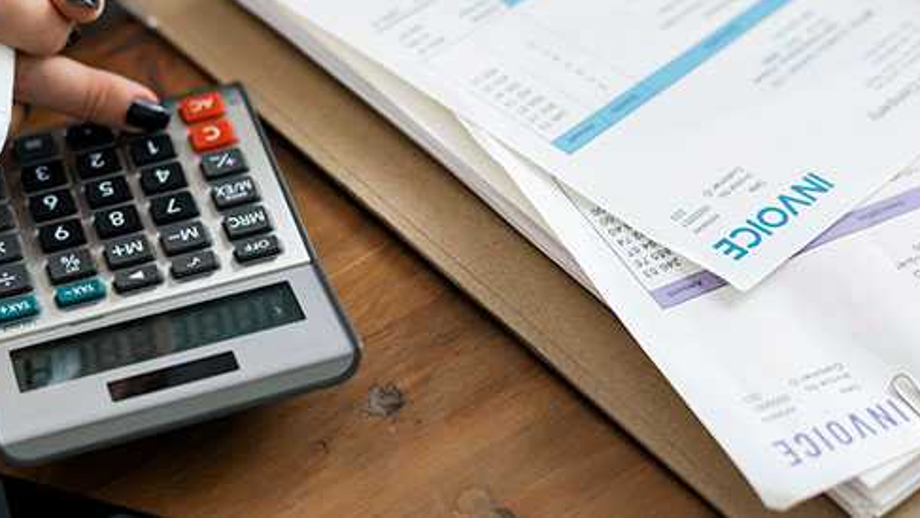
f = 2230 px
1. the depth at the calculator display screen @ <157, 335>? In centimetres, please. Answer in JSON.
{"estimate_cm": 62.0}
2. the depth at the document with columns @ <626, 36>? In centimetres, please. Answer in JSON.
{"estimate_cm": 70.6}
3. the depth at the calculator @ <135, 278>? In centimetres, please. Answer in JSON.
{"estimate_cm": 63.0}
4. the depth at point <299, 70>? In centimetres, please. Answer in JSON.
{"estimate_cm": 71.4}
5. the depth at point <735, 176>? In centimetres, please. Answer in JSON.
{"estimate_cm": 65.8}
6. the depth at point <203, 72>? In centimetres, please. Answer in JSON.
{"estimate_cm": 71.9}
